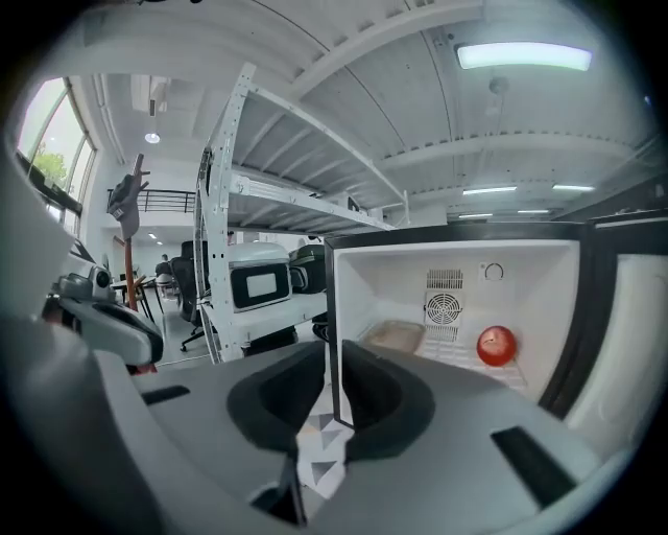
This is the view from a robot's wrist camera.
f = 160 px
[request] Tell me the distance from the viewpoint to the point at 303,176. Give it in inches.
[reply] 45
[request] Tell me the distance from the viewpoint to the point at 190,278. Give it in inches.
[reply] 46
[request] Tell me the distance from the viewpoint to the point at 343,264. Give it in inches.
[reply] 12
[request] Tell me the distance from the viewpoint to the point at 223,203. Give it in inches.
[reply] 14
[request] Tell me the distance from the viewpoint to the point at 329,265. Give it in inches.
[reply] 11
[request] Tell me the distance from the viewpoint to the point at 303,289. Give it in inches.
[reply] 31
